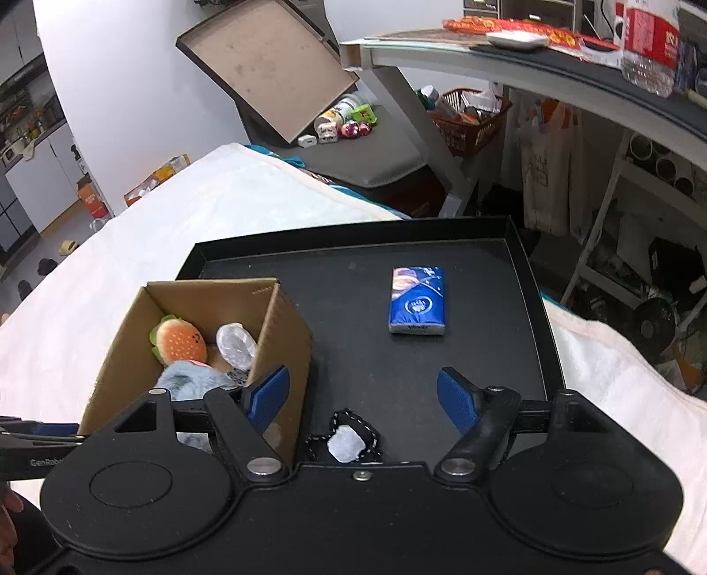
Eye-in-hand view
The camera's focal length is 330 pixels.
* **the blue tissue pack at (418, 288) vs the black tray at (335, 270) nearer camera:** the blue tissue pack
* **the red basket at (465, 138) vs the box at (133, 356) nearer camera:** the box
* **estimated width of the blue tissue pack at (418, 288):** 4.9 centimeters
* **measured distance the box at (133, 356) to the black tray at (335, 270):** 23.4 centimeters
